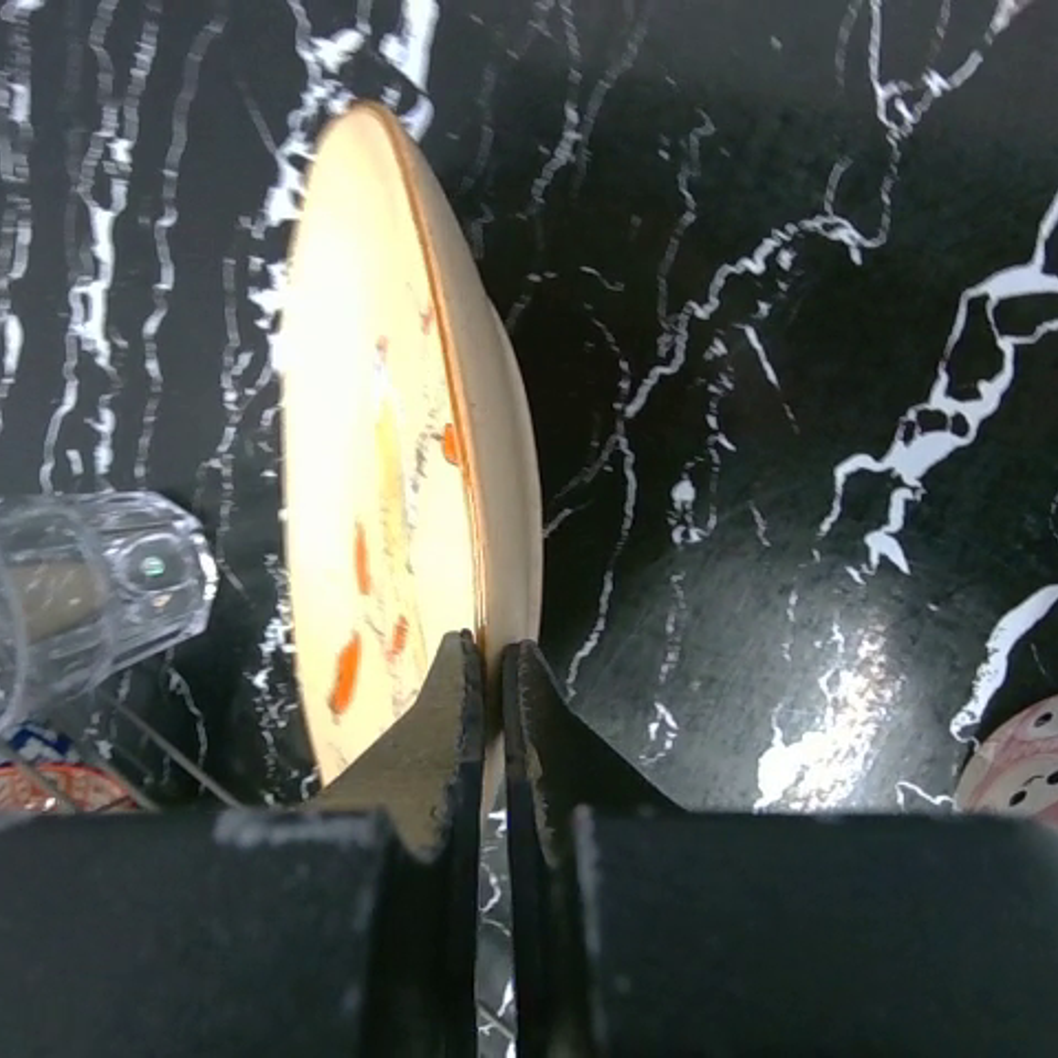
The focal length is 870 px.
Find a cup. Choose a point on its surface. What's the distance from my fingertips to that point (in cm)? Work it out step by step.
Where the fingertips would meet: at (496, 651), depth ≈ 14.9 cm
Cup: at (16, 600), depth ≈ 27.1 cm
Ahead = object depth - fingertip depth = 27.1 - 14.9 = 12.2 cm
Right of the fingertips ≈ -15.4 cm
Down from the fingertips ≈ 0.0 cm
Straight-line distance = sqrt(ahead^2 + right^2 + down^2) = sqrt(12.2^2 + (-15.4)^2 + 0.0^2) = 19.6 cm
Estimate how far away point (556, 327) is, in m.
0.264
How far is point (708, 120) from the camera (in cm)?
23.3
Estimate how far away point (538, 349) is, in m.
0.268
